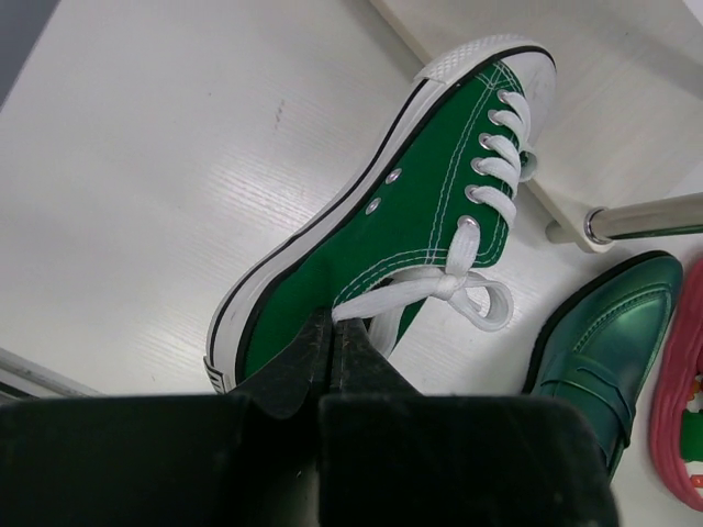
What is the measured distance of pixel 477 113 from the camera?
18.5cm

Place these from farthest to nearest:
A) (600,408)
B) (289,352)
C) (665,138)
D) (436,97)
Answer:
1. (665,138)
2. (600,408)
3. (436,97)
4. (289,352)

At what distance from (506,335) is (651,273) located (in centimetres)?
13.3

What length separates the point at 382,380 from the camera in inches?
3.31

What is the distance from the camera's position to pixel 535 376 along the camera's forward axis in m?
0.389

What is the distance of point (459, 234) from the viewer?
16.1cm

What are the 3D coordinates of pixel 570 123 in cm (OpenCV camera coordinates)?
(17.5, -11.8, 34.5)

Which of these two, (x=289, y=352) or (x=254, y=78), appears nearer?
(x=289, y=352)

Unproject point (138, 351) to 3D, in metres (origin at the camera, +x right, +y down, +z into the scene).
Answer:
(-0.188, 0.072, 0.373)

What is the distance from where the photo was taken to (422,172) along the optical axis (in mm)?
177

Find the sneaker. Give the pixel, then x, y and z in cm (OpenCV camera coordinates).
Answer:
(363,264), at (0.3, -0.2, 15.4)

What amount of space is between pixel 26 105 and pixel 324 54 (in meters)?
0.260

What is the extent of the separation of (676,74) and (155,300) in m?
0.481

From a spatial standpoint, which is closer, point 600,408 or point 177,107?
point 600,408

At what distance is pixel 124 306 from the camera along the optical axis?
14.63 inches

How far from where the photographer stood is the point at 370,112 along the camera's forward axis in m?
0.393

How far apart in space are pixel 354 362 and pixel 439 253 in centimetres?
7.6

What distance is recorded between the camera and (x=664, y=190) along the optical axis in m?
0.352
